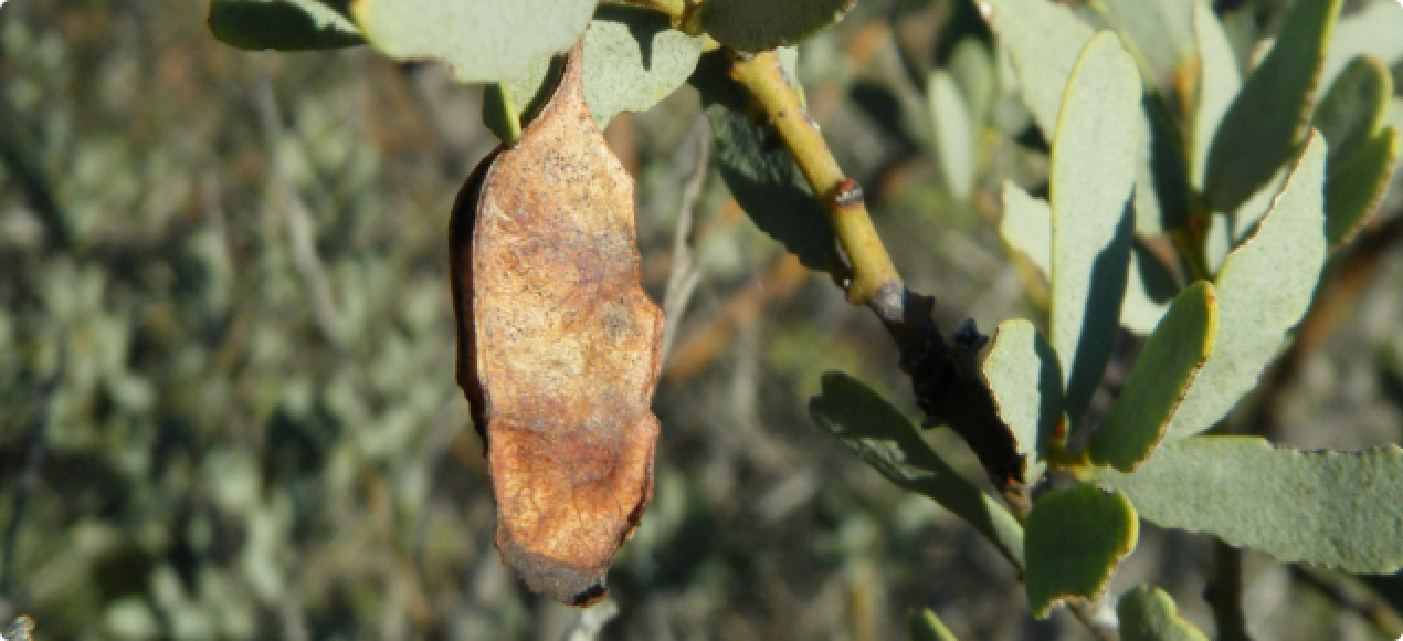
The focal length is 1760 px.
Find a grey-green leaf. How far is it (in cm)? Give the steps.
Pixel: (1094, 213)
Endpoints: (1077, 421), (1108, 32)
Apparent span = √((1108 − 1077)² + (421 − 32)²) = 390 px
Physical span ≈ 2.4 cm
Depth = focal length × physical span / apparent span = 1760 × 2.4 / 390 = 10.8 cm
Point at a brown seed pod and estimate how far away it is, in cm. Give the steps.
Pixel: (555, 348)
Endpoints: (573, 51), (573, 604)
Apparent span = 604 − 51 = 553 px
Physical span ≈ 3.0 cm
Depth = focal length × physical span / apparent span = 1760 × 3.0 / 553 = 9.5 cm
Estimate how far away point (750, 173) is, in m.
0.119
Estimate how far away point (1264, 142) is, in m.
0.128
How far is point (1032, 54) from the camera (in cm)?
12.8
